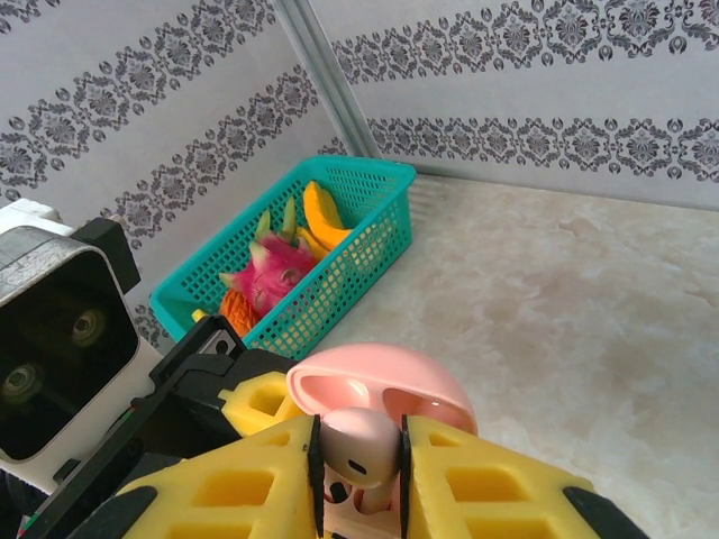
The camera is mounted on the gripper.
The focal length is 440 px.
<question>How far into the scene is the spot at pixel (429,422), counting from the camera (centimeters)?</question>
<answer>~8.6 centimeters.</answer>
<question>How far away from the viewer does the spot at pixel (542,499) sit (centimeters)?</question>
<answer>~6.0 centimeters.</answer>
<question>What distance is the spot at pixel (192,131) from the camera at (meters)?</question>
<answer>~0.622 meters.</answer>
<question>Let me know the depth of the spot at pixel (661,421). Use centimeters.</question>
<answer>~34.1 centimeters.</answer>
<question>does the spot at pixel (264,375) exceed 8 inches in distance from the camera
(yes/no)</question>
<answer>No.</answer>
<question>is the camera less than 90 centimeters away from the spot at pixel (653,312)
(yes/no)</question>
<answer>Yes.</answer>
